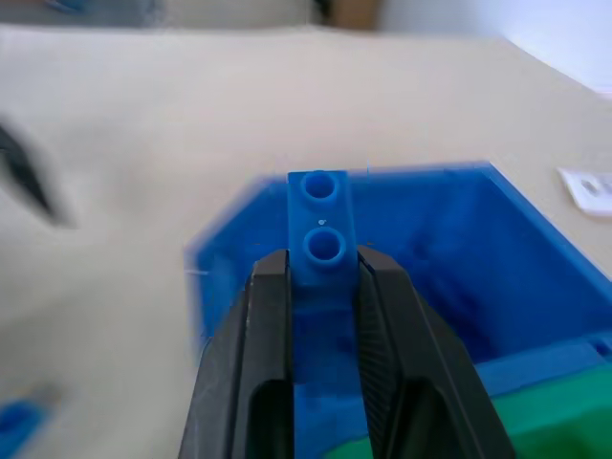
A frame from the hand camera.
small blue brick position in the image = (321,237)
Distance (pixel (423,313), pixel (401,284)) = 0.008 meters
